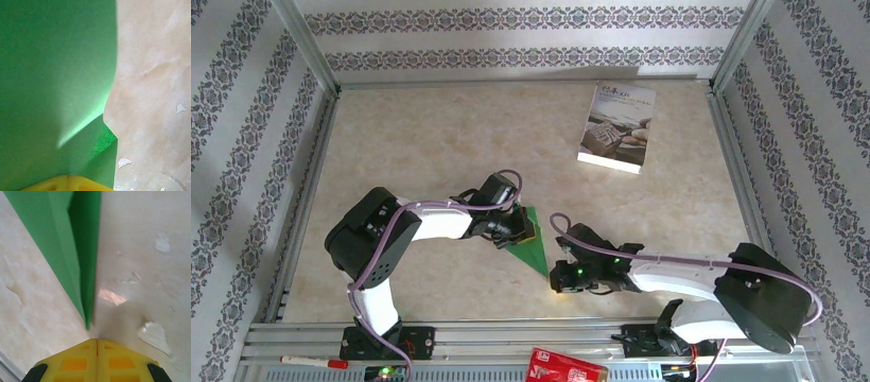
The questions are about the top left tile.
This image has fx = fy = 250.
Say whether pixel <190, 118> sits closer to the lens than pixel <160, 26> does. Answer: no
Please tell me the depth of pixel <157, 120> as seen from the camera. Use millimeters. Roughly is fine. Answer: Roughly 135 mm.
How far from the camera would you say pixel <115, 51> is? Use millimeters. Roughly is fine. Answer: It's 87 mm away.
